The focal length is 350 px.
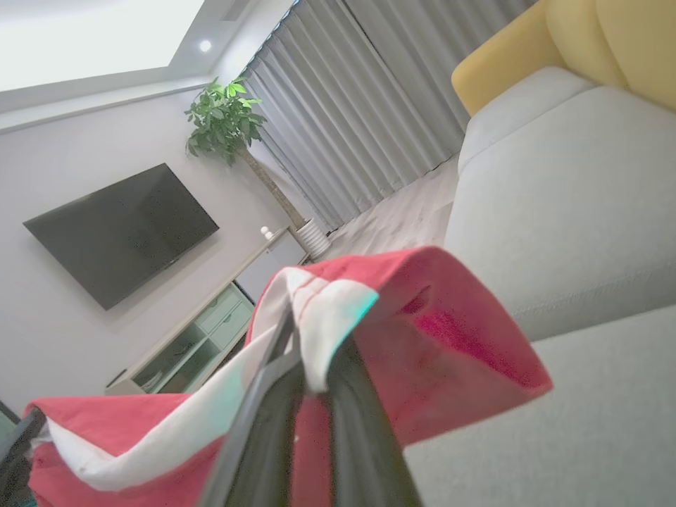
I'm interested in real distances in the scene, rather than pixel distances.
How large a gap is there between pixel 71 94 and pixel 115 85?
15.25 inches

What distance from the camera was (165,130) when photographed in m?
3.068

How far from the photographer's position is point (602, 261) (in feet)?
1.721

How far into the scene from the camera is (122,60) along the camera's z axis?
2651mm

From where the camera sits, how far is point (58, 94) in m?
2.410

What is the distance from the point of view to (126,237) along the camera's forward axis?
2.329m

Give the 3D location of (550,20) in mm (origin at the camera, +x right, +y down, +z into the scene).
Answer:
(1135, -1247, 1996)

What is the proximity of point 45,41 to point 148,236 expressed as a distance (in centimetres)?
133.5

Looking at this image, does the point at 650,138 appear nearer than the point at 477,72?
Yes

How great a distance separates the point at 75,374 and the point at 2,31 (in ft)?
6.542

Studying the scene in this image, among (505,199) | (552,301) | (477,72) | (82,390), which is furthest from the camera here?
(477,72)

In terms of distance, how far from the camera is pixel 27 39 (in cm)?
193.7

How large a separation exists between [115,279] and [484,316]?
2.551 m

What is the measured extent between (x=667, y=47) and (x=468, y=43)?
2689 mm

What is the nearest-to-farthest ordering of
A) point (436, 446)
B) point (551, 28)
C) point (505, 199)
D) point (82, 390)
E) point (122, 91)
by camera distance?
point (436, 446) → point (505, 199) → point (82, 390) → point (551, 28) → point (122, 91)

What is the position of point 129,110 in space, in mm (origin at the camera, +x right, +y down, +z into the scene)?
(-1762, -1219, 2877)

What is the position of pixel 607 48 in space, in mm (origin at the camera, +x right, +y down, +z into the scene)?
(902, -686, 1247)

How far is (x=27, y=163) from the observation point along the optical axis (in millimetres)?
2126

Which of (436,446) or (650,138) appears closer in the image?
(436,446)

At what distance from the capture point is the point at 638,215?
1.798 feet

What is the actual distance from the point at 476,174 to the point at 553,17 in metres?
1.250

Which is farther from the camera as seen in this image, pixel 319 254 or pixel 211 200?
pixel 319 254

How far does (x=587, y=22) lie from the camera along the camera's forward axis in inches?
50.28
